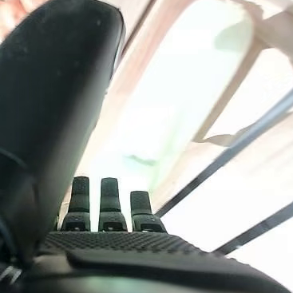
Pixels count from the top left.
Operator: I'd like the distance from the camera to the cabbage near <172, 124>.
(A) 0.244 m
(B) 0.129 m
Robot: A
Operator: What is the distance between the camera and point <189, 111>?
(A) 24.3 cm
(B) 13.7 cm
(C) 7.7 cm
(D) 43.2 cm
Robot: A
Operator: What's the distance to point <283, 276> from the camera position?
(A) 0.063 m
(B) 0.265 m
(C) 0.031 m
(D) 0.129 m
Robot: B
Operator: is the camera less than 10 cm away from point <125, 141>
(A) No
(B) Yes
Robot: A
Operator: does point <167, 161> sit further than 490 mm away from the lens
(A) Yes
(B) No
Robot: B
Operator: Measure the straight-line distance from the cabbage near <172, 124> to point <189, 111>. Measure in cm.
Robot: 1.9 cm
